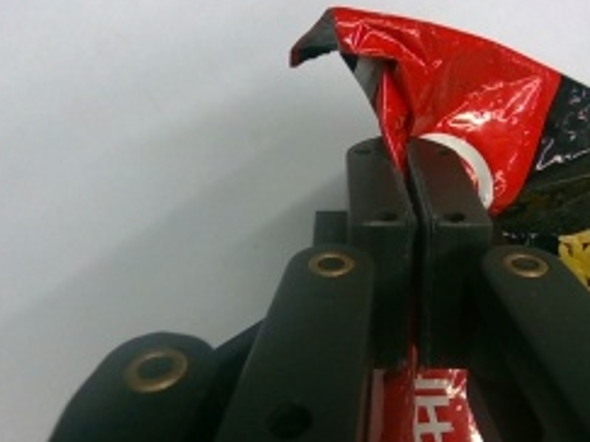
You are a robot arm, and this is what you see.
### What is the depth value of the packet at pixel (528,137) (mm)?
122 mm

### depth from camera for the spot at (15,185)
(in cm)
15.1 cm

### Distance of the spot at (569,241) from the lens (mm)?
124 mm

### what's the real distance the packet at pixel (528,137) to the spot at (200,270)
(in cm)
9.3 cm

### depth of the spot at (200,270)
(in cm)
15.0 cm

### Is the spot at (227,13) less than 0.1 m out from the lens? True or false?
false

